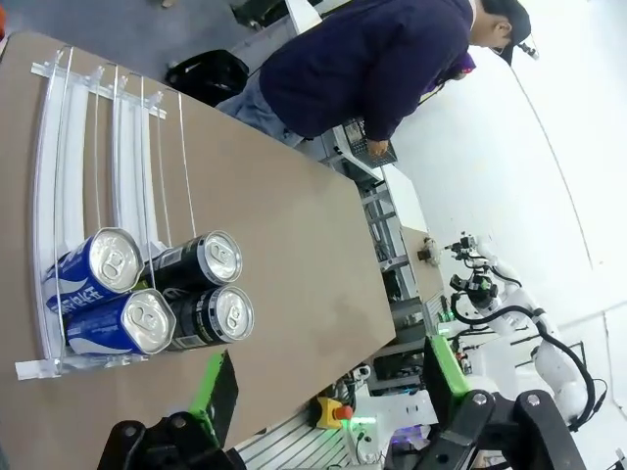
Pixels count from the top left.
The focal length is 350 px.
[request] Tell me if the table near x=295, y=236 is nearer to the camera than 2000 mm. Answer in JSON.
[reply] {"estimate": true}
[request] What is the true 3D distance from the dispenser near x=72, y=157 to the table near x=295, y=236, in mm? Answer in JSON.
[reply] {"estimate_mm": 520}
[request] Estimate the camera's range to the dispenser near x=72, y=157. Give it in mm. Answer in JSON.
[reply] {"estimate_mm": 351}
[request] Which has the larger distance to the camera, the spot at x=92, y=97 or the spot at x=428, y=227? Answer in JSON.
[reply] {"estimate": "spot at x=428, y=227"}
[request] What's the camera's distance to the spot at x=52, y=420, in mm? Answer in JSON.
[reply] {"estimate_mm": 251}
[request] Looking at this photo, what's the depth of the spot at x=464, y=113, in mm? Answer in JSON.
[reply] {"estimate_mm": 4112}
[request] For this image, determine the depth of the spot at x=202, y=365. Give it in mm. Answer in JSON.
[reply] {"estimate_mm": 459}
